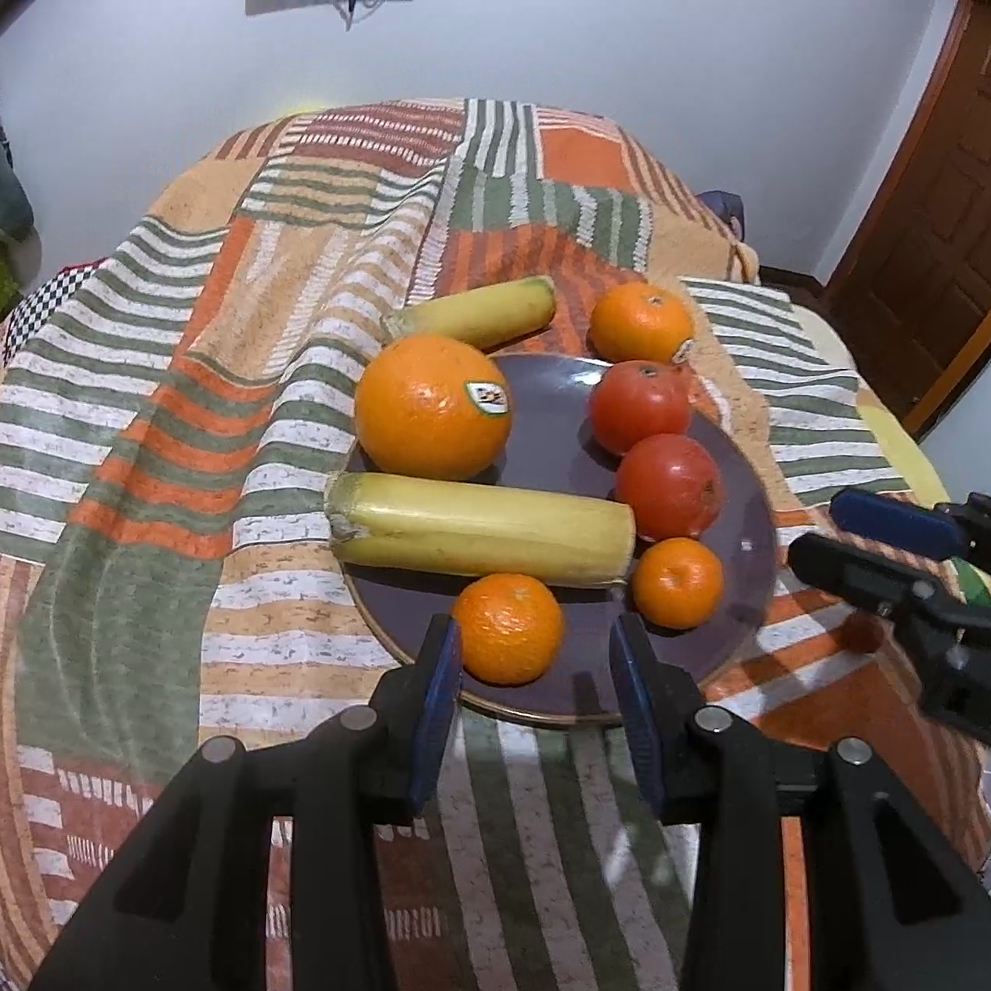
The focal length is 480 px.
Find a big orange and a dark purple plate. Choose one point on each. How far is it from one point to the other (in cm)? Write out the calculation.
Big orange: pixel (431, 403), depth ≈ 17.0 cm
Dark purple plate: pixel (745, 540), depth ≈ 20.4 cm
Difference across the image ≈ 14.3 cm
Depth difference = 20.4 - 17.0 = 3.4 cm
Total distance = √(difference across the image² + depth difference²) = √(14.3² + 3.4²) = 14.7 cm
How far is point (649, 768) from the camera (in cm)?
7.2
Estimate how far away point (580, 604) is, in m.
0.19
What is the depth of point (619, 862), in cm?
12.6
